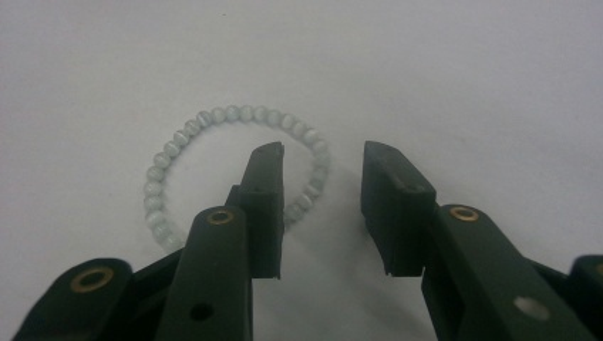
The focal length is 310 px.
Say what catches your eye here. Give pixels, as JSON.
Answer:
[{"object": "pale bead bracelet", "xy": [185, 131]}]

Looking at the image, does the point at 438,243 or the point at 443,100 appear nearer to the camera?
the point at 438,243

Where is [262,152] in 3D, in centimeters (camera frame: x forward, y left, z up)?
(9.6, 1.2, 0.6)

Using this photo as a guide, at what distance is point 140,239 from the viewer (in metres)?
0.107

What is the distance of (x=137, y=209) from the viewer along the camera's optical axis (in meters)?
0.112

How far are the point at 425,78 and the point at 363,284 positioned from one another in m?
0.092

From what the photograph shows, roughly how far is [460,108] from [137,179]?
13.3 cm

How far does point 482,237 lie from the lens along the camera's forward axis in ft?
0.212

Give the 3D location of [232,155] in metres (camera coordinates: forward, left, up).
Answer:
(0.121, 0.026, 0.006)

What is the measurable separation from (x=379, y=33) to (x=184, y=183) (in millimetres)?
111

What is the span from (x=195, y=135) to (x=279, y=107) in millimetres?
36

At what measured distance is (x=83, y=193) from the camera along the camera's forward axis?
0.373 ft

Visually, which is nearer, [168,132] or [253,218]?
[253,218]

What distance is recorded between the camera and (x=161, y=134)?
0.124 m

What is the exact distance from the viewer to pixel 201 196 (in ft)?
0.374

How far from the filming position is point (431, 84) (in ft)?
0.440

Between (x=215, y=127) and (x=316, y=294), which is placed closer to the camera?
(x=316, y=294)

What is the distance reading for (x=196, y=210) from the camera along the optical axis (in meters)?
0.112
